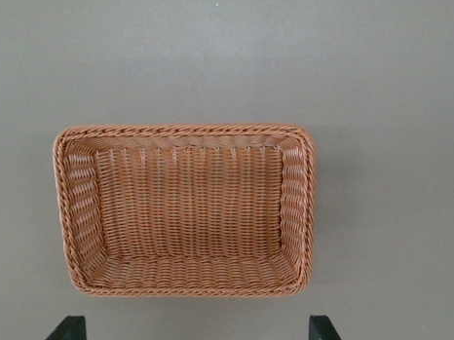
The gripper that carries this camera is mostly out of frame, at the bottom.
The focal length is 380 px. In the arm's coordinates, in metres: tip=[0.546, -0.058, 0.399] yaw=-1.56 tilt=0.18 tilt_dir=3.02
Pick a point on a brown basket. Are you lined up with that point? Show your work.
Brown basket: pixel (174, 210)
Going straight down, the gripper lands at: (221, 153)
Gap right in the picture ≈ -0.071 m
Gap up in the picture ≈ -0.085 m
Picture right, in the arm's axes = (cos(yaw), sin(yaw)) = (cos(-1.56), sin(-1.56)) = (0.011, -1.000)
Picture up, in the arm's axes = (-sin(yaw), cos(yaw)) = (1.000, 0.011)
Move = gap right × picture right + gap up × picture up = -0.071 × (0.011, -1.000) + (-0.085) × (1.000, 0.011) = (-0.086, 0.070) m
Goal = tip + move = (0.546, -0.058) + (-0.086, 0.070) = (0.460, 0.012) m
Distance to move = √((-0.086)² + 0.070²) = 0.111 m
Lined up (within 0.02 m)? 0.111 ≥ 0.02, so no
